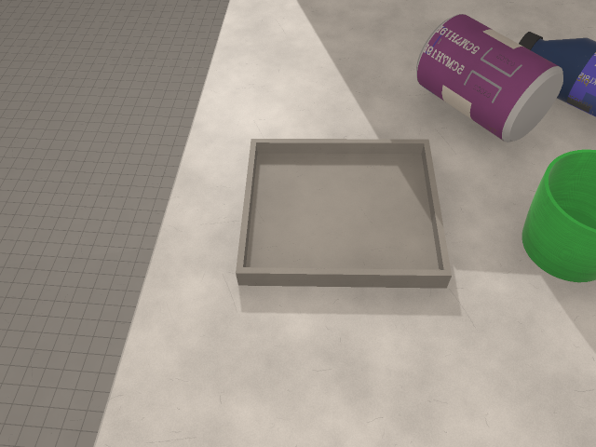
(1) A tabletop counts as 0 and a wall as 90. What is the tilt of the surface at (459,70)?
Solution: 60°
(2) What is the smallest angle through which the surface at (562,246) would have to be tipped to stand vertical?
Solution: 4°
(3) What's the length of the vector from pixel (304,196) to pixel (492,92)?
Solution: 18 centimeters
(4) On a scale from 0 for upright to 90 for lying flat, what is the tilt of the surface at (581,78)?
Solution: 26°
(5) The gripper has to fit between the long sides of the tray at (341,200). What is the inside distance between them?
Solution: 13 centimeters
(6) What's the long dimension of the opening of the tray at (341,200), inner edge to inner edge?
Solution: 15 centimeters
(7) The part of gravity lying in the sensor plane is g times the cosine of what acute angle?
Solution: 53°
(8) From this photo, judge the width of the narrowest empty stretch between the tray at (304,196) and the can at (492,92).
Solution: 5 centimeters
